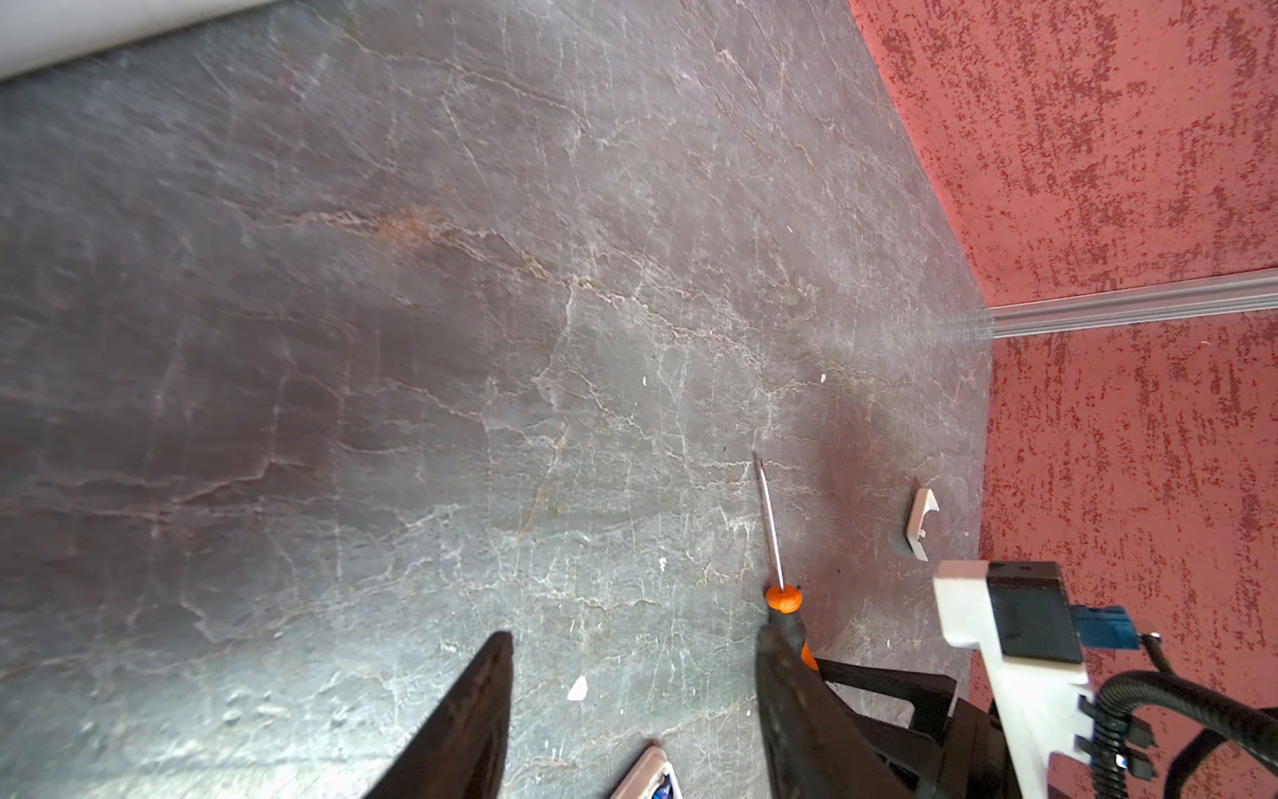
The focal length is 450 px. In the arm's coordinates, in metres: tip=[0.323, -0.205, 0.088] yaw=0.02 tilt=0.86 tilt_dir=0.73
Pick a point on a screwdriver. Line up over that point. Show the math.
Screwdriver: at (783, 594)
Spot straight below the gripper: (475, 568)
Gap right in the picture ≈ 0.180 m
Gap up in the picture ≈ -0.049 m
Picture right, in the arm's axes = (cos(yaw), sin(yaw)) = (cos(0.02), sin(0.02)) = (1.000, 0.020)
Picture up, in the arm's axes = (-sin(yaw), cos(yaw)) = (-0.020, 1.000)
Move = gap right · picture right + gap up · picture up = 0.180 · (1.000, 0.020) + (-0.049) · (-0.020, 1.000) = (0.181, -0.045) m
New position = tip + move = (0.323, -0.205) + (0.181, -0.045) = (0.504, -0.250) m
Length of the move = √(0.181² + (-0.045)²) = 0.187 m
Already lined up (within 0.02 m)? 0.187 ≥ 0.02, so no
